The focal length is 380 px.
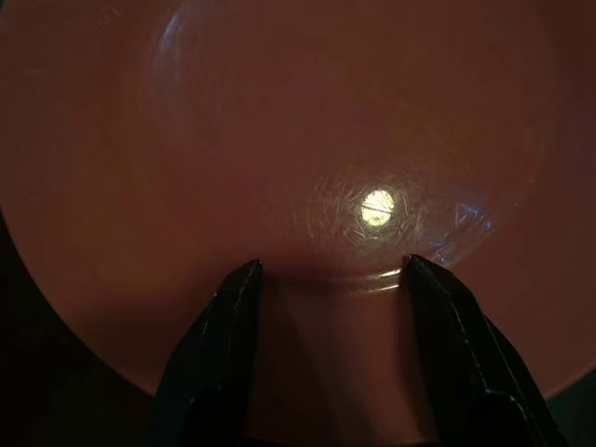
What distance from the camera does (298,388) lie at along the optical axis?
93 millimetres

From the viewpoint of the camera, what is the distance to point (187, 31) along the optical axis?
0.110 metres

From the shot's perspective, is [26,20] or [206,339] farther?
[26,20]

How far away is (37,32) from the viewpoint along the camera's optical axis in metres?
0.099

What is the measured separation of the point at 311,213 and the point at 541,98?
72 millimetres

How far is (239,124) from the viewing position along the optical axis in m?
0.109

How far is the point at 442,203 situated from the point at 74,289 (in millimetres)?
99

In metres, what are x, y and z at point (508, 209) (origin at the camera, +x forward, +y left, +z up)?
(0.105, -0.058, 0.003)

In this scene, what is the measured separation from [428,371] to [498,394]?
23mm

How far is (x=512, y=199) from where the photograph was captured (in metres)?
0.106

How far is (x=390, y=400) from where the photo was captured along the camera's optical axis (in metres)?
0.090

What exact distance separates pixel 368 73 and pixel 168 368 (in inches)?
3.53

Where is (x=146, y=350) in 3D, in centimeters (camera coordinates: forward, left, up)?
(9.3, 3.8, -3.1)

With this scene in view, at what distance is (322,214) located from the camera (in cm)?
10.7

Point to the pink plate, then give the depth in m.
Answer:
[307,168], 0.107 m

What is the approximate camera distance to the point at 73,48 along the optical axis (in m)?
0.103
